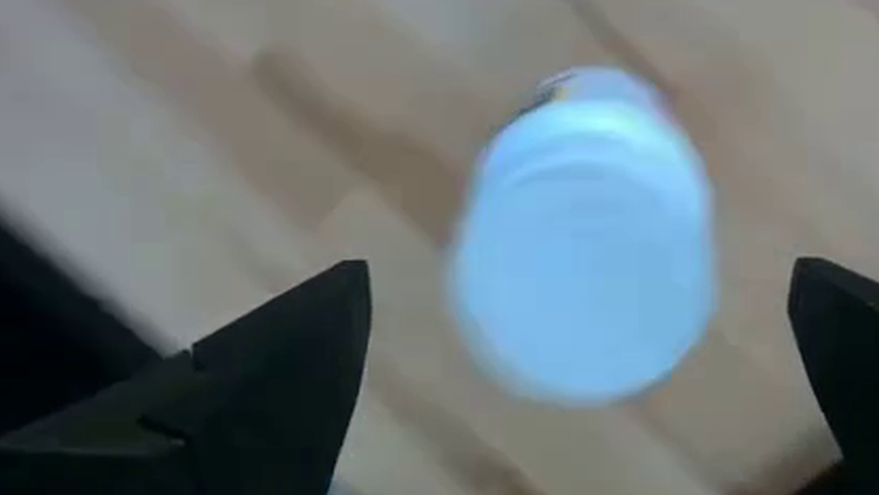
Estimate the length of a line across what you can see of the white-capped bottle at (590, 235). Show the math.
Physical size ≈ 4.2 cm
Edge pixels: (457, 235), (713, 235)
Apparent size = 713 - 457 = 256 px
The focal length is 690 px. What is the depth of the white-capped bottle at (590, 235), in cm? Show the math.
Distance from the camera = focal length · physical size / apparent size = 690 · 4.2 / 256 = 11.3 cm
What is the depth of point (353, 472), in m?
0.248
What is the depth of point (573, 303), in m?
0.111
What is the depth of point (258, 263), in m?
0.227
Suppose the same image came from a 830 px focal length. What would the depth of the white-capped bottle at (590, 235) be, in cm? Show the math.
Distance from the camera = focal length · physical size / apparent size = 830 · 4.2 / 256 = 13.6 cm
